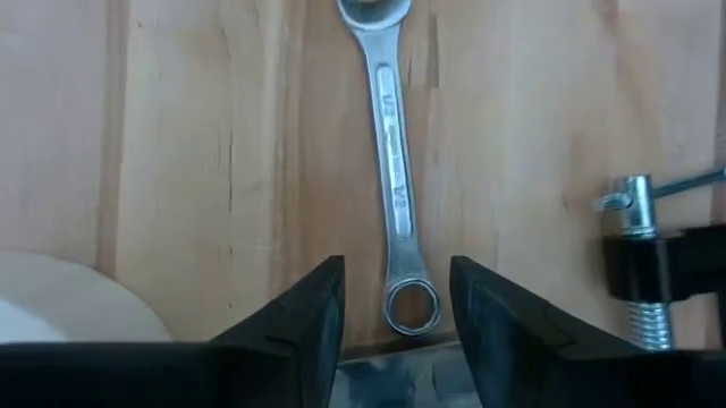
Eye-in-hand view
point (x=26, y=166) observed depth (centimeters): 11.0
point (x=38, y=241) distance from lens (centimeters): 11.1
d_depth(point (x=125, y=57), point (x=327, y=390)) (centimeters): 3.4
